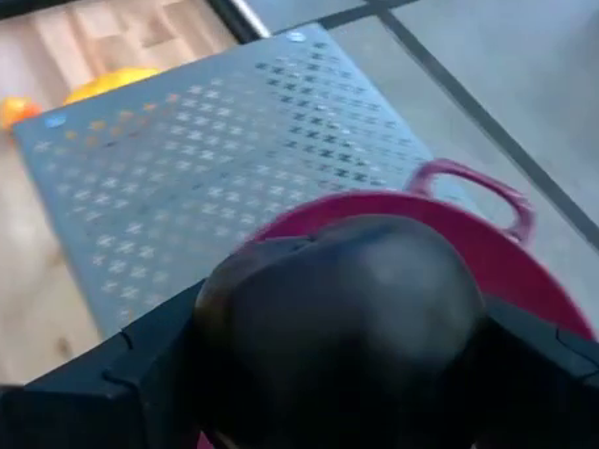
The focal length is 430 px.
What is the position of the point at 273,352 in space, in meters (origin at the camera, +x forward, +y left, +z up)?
(0.064, 0.004, -0.019)

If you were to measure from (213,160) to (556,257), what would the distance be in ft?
4.858

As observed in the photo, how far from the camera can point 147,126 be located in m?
0.255

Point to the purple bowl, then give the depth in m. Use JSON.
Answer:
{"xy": [461, 192], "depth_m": 0.264}

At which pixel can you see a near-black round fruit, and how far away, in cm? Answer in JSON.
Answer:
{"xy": [336, 320], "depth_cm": 6.3}

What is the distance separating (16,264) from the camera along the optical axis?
341 millimetres

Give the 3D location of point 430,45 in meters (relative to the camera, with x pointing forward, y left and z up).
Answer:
(1.799, -0.548, 0.752)

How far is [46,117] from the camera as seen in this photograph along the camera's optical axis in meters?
0.248

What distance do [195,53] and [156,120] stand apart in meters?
0.248

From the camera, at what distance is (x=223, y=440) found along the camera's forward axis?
7.3 cm

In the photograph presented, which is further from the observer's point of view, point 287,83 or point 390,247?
point 287,83

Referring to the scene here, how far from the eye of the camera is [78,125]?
0.248 m

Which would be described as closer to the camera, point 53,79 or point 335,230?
point 335,230

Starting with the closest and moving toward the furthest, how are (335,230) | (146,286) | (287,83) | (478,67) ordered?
(335,230) → (146,286) → (287,83) → (478,67)

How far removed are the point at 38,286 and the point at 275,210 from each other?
22.3cm

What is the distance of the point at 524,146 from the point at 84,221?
1.713 meters

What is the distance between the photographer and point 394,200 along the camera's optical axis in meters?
0.176

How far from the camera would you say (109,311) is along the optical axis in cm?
20.5

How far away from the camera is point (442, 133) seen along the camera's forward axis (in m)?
1.592
